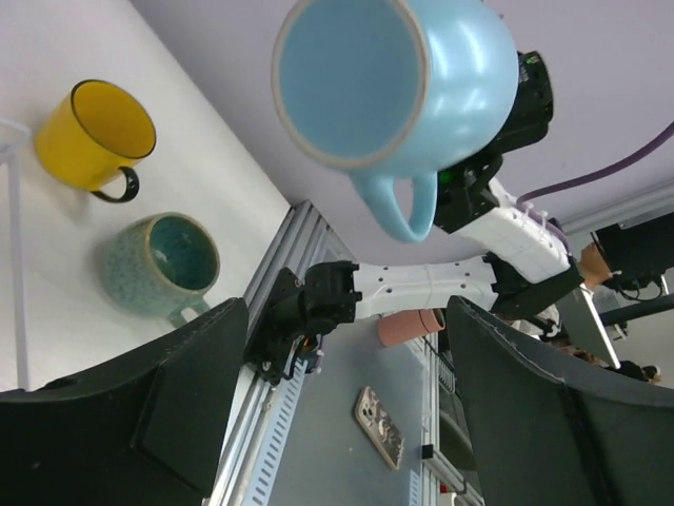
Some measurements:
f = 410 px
Depth of point (175,135) from the viewer in centimetres? Round it. 60 cm
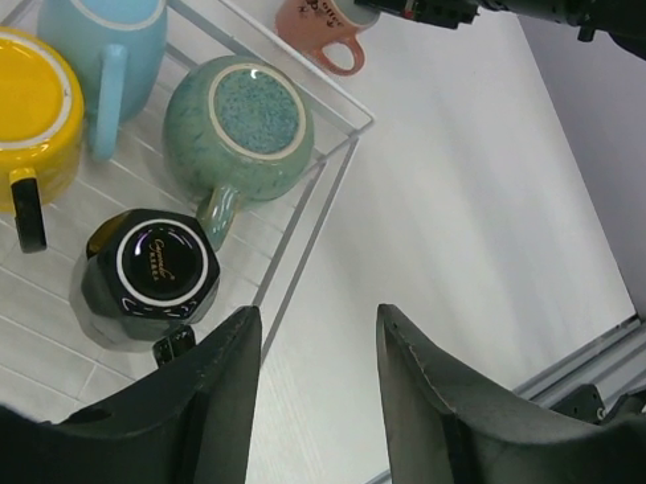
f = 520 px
Depth of point (448,446) from the viewer in centimetres? Round it. 7 cm
